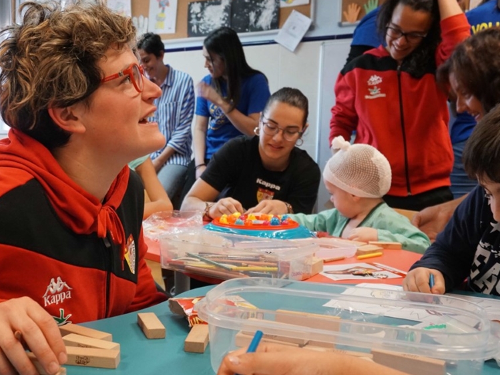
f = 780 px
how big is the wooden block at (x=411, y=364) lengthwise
7.0 cm
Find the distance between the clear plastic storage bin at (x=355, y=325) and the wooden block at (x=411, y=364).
6.2 cm
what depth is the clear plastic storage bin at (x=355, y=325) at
72.7 cm
